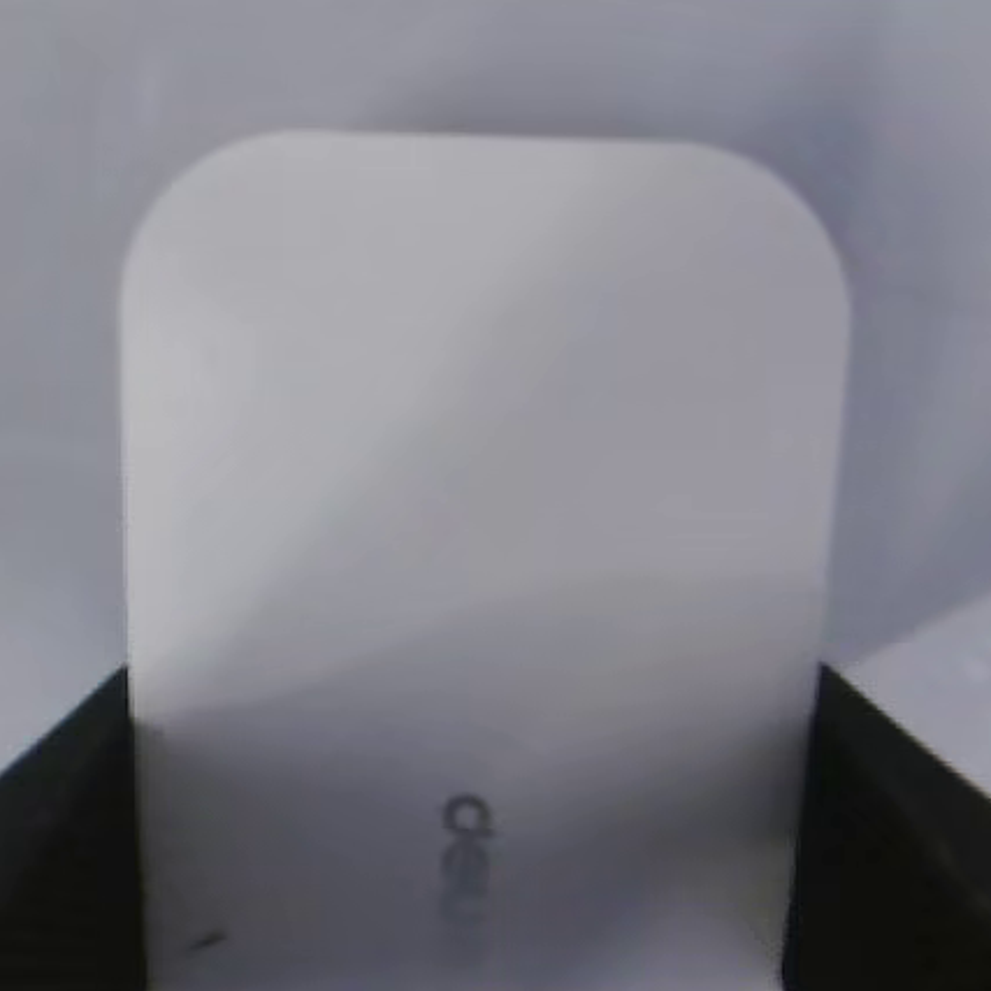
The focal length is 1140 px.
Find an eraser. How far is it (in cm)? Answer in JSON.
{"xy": [483, 553], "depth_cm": 9.7}
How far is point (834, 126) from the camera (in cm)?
12.4
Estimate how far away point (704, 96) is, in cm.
12.3
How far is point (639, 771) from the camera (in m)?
0.10
